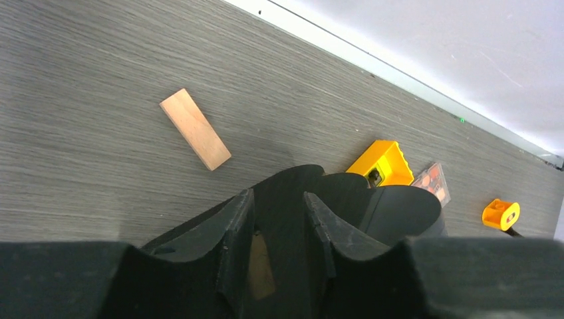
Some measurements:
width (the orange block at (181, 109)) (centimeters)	2.5
